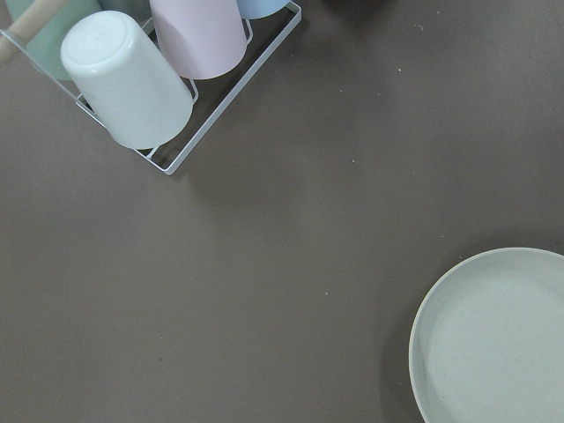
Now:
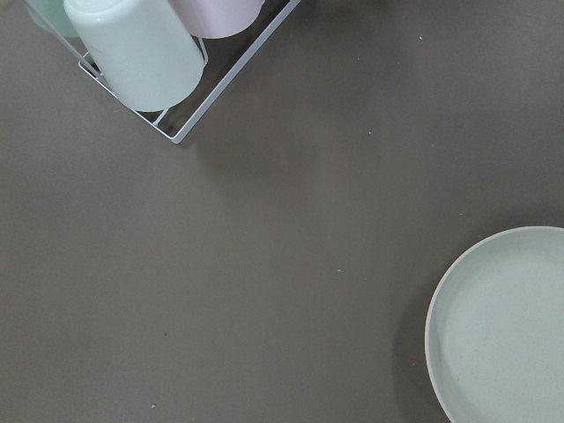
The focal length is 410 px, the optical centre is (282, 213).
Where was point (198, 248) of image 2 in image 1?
[191, 274]
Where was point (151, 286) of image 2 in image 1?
[146, 313]
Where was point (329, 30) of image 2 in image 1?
[312, 64]
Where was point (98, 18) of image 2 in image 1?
[91, 70]
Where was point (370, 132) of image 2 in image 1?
[353, 160]
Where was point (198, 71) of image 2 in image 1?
[188, 110]
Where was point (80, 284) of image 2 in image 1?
[78, 312]
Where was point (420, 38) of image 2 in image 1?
[399, 70]
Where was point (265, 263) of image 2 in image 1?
[256, 288]
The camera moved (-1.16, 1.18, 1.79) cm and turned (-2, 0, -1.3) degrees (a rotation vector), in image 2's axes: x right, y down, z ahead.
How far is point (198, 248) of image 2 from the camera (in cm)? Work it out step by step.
Same point in image 1: (191, 274)
Lens distortion: small
Corrected for the turn = (191, 274) rotated by (2, 0, 1.3) degrees = (190, 257)
Shift in y = 257 - 248 = 9 px, too small to triangulate
Estimated depth: about 38.5 cm
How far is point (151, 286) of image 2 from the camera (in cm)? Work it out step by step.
Same point in image 1: (146, 313)
Lens distortion: small
Corrected for the turn = (146, 313) rotated by (2, 0, 1.3) degrees = (145, 295)
Shift in y = 295 - 286 = 9 px, too small to triangulate
Estimated depth: about 38.2 cm
